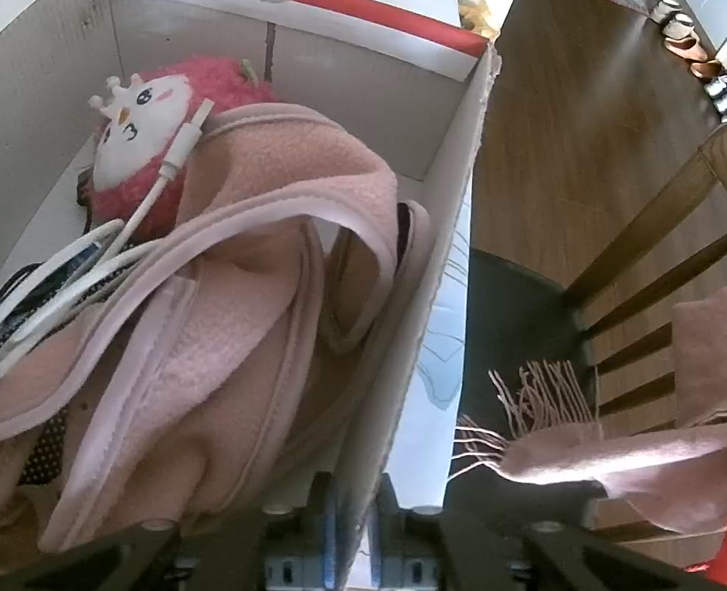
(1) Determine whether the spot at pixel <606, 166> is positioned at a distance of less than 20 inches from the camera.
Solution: nope
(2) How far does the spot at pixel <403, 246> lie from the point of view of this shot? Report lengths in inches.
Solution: approximately 7.2 inches
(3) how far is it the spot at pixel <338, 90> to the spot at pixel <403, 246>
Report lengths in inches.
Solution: approximately 5.4 inches
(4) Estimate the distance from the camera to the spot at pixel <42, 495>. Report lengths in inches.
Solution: approximately 6.9 inches
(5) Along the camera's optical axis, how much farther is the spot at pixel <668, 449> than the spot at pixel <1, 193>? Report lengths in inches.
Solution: approximately 7.2 inches
